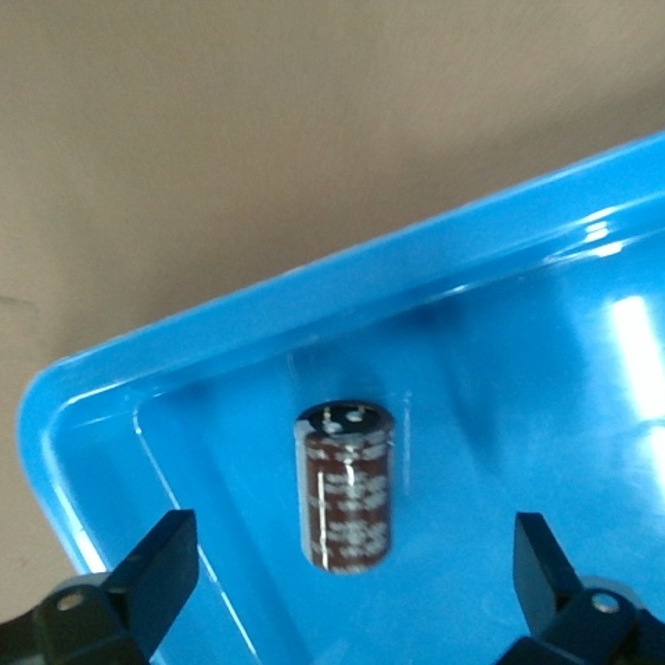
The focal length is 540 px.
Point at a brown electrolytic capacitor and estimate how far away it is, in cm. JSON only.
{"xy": [347, 485], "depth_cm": 15.8}
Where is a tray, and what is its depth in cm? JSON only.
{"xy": [359, 265], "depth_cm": 13.2}
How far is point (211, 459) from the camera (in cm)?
19.6
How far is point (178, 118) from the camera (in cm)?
16.4
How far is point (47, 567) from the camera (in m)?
0.232
